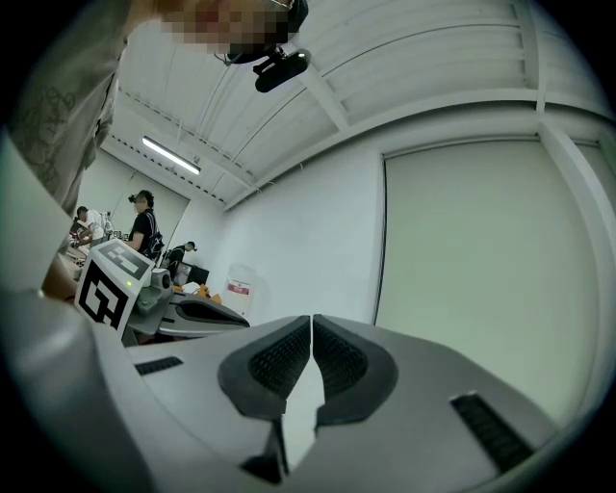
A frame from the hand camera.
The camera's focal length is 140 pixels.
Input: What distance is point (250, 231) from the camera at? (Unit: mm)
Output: The depth is 2037 millimetres.
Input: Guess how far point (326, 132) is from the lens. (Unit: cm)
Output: About 138.4 centimetres from the camera.
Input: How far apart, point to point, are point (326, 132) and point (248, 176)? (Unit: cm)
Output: roughly 160.2 centimetres
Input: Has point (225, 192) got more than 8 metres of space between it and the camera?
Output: no
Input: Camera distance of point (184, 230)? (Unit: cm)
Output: It's about 299.3 centimetres away.
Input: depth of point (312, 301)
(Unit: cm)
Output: Estimated at 90.7 centimetres.
